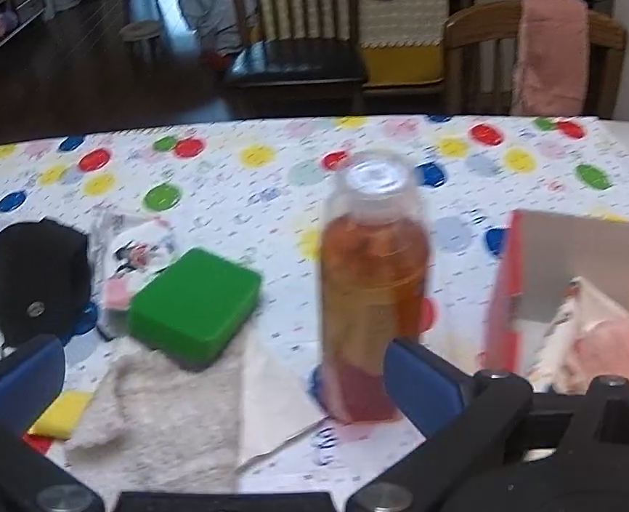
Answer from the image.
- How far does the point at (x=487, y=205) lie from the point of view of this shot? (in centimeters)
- 55 centimeters.
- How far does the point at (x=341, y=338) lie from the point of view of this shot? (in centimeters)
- 32 centimeters.
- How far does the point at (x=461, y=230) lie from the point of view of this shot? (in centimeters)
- 52 centimeters.
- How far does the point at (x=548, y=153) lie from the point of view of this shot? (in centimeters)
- 62 centimeters.
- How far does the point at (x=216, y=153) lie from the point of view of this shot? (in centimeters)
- 65 centimeters.
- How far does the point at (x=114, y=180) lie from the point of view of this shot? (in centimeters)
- 62 centimeters.
